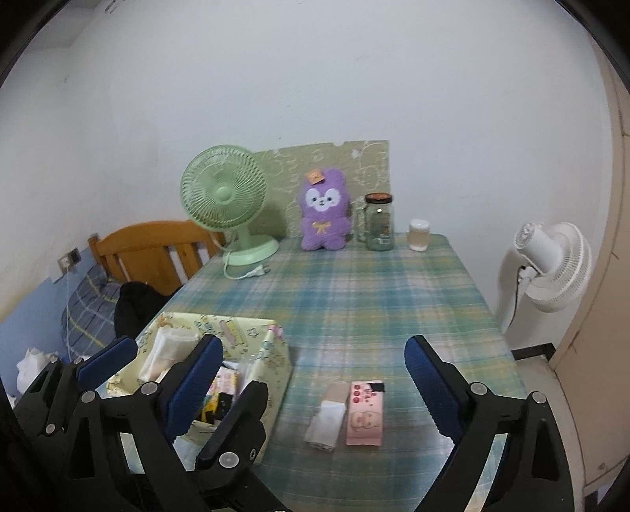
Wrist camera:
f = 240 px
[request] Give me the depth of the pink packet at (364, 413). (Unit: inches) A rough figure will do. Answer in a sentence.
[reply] Its depth is about 10 in.
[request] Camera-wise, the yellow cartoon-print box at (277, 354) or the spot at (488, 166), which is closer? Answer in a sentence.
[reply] The closer one is the yellow cartoon-print box at (277, 354).
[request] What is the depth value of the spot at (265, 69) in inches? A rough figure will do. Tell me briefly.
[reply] About 20 in from the camera.
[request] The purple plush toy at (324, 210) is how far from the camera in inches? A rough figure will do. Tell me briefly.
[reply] Estimated at 24 in.
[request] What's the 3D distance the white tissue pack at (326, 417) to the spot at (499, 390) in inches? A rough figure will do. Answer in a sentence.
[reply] My estimate is 9 in.
